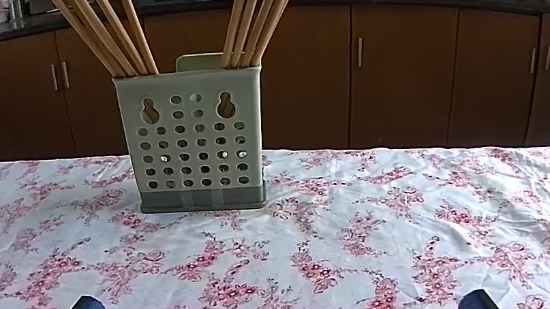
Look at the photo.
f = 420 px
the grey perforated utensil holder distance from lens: 36.9cm
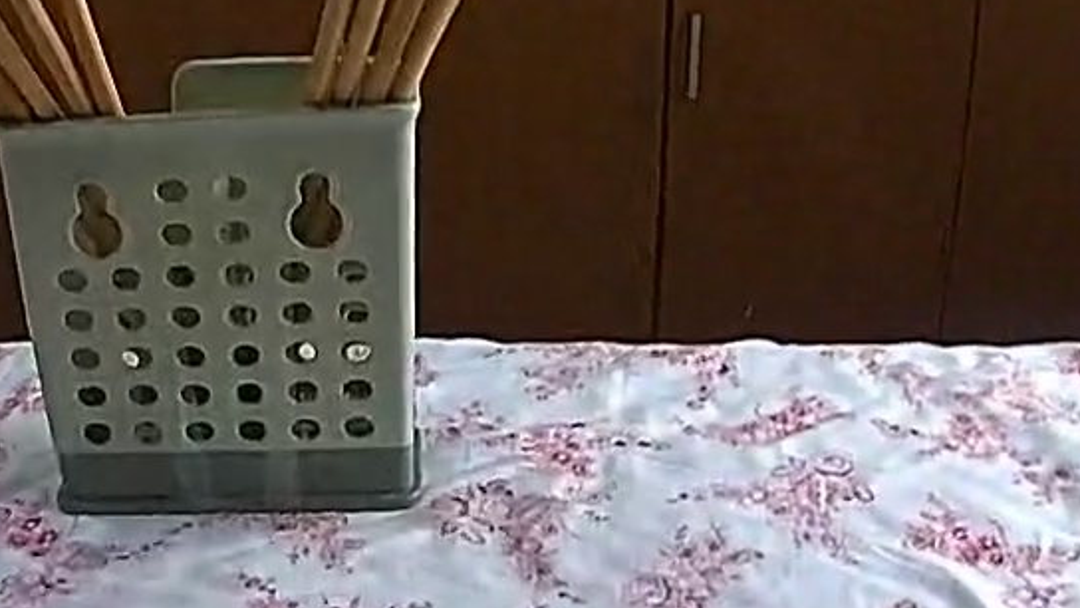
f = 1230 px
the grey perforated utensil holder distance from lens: 37.5cm
